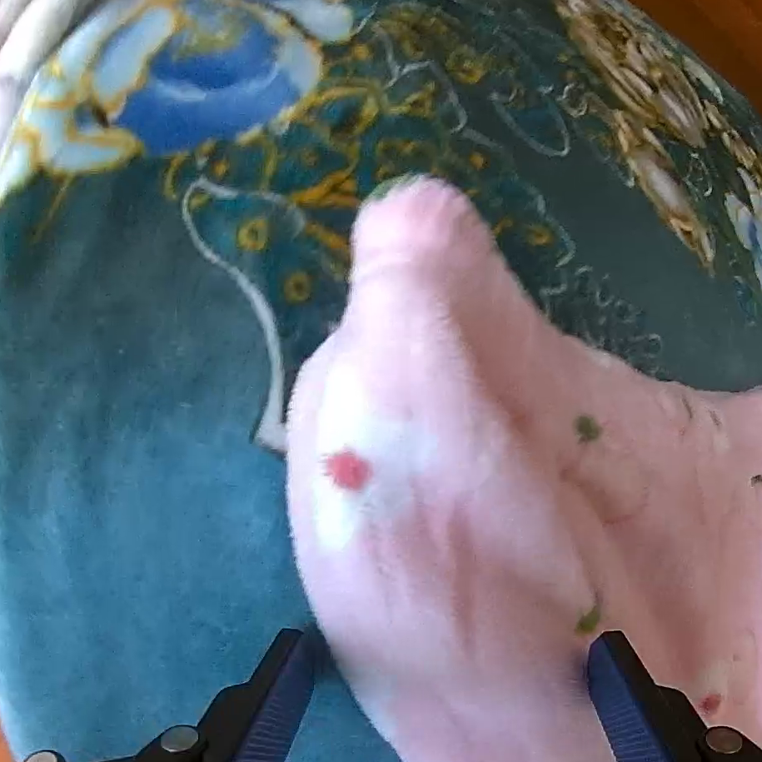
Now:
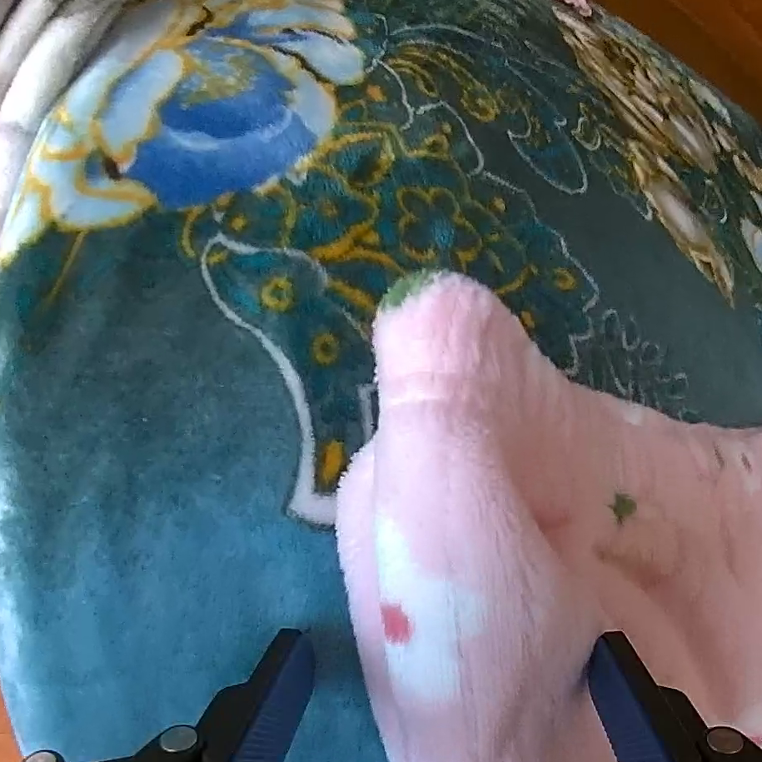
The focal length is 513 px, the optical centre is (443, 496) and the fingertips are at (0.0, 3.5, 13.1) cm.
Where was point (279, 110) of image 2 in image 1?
[266, 64]
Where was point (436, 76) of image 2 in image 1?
[424, 37]
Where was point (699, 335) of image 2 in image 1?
[676, 301]
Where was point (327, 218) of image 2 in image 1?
[307, 165]
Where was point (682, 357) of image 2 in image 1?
[657, 320]
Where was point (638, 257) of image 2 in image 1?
[617, 221]
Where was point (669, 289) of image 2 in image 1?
[648, 254]
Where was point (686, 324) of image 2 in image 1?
[663, 289]
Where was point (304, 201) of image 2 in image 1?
[285, 149]
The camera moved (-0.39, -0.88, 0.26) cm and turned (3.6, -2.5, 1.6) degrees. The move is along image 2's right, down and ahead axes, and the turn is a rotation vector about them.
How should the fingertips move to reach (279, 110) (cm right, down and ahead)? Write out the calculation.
Same point in image 1: (266, 64)
Lens distortion: too large to triangulate
Depth by eye ≈ 13.8 cm
Right of the camera ≈ -5.9 cm
Down from the camera ≈ -13.8 cm
Offset = (right, down, depth) - fingertips = (-5.9, -13.8, 13.8) - (0.0, 3.5, 13.1) = (-5.9, -17.3, 0.7) cm
Between the fingers? no
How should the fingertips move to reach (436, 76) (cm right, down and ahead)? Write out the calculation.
Same point in image 1: (424, 37)
Lens distortion: too large to triangulate
Depth by eye ≈ 18.5 cm
Right of the camera ≈ -0.3 cm
Down from the camera ≈ -20.2 cm
Offset = (right, down, depth) - fingertips = (-0.3, -20.2, 18.5) - (0.0, 3.5, 13.1) = (-0.3, -23.7, 5.4) cm
Between the fingers? no
